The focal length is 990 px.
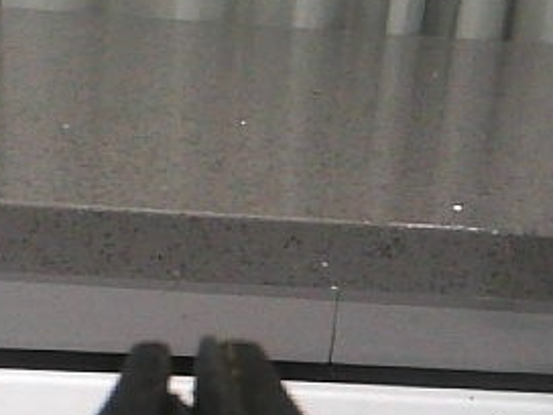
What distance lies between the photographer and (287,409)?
9.9cm

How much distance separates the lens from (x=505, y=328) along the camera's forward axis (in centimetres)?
56.3

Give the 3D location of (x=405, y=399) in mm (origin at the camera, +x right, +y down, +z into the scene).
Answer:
(69, 103, 548)

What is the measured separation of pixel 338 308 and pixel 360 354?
0.108 feet

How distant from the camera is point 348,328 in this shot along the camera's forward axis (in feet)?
1.832

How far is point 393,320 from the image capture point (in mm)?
558

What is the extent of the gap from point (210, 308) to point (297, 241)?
0.063 m

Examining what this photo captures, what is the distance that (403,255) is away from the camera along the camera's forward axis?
1.746 feet

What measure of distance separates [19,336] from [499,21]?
79.0 cm

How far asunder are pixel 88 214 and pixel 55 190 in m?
0.031

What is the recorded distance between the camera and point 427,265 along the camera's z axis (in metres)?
0.536

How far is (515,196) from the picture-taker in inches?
23.32

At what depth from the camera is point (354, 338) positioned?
1.840 ft

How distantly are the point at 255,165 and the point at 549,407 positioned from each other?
0.703 feet

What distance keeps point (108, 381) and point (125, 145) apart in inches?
6.25

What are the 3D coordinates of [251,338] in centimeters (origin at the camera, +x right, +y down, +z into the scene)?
(-1.4, 7.3, 55.4)

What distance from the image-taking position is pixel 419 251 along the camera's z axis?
0.532m

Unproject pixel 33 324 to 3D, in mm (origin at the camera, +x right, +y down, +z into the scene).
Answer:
(-132, 64, 535)
